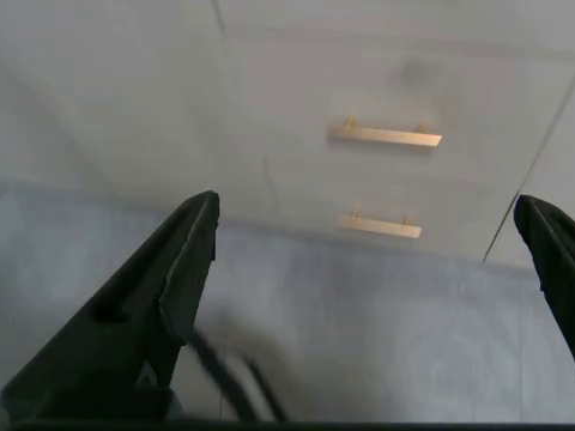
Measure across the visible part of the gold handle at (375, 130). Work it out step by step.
Actual size ≈ 15.4 cm
Edges: (330, 126), (441, 136)
Apparent size = √((441 − 330)² + (136 − 126)²) = 111 px
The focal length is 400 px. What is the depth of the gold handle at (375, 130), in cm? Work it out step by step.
Distance from the camera = focal length × actual size ÷ apparent size = 400 × 15.4 ÷ 111 = 55.5 cm
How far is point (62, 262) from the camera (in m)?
0.93
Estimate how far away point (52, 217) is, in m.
1.00
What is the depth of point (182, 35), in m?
0.49
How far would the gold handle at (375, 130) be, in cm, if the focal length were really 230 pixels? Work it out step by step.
Distance from the camera = focal length × actual size ÷ apparent size = 230 × 15.4 ÷ 111 = 31.9 cm
